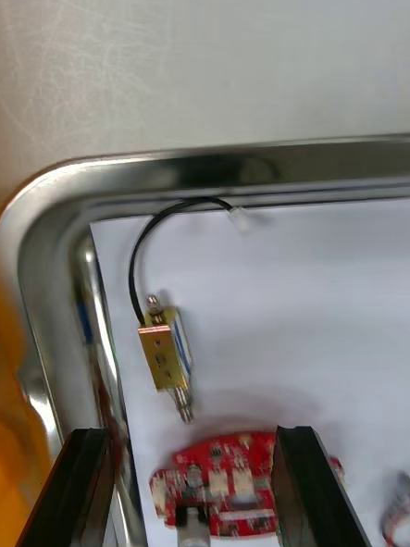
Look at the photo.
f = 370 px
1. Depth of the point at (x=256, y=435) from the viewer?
0.157m.
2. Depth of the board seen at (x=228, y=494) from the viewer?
0.174m.
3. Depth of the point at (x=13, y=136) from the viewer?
0.126m.
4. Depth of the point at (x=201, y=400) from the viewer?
0.168m.
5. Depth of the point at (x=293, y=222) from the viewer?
0.141m.
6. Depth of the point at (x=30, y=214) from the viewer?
0.107m.
